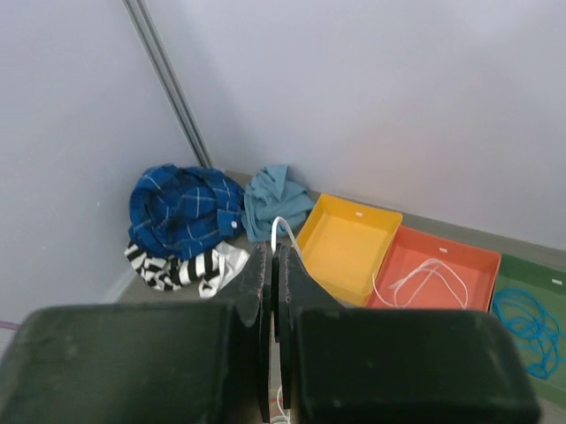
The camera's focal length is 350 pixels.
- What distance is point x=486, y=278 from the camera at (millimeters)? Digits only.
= 641
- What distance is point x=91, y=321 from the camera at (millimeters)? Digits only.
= 33
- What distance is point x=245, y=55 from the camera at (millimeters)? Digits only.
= 671
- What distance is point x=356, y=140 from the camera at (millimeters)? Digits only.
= 699
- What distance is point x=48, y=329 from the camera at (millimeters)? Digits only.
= 33
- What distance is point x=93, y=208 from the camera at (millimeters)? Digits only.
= 736
